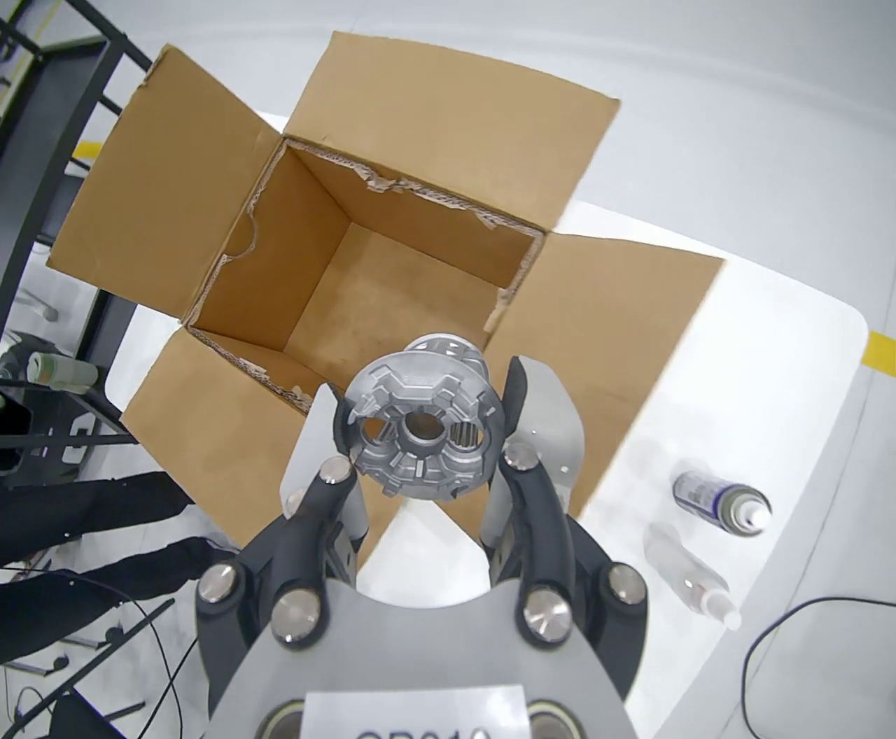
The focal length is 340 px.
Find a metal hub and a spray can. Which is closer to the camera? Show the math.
Metal hub: pixel (423, 434), depth ≈ 11.9 cm
Spray can: pixel (719, 500), depth ≈ 27.8 cm
Compare the depths: 11.9 < 27.8
Closer to the camera: metal hub
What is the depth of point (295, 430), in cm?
30.5
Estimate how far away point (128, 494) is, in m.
0.955
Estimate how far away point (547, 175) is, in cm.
27.3
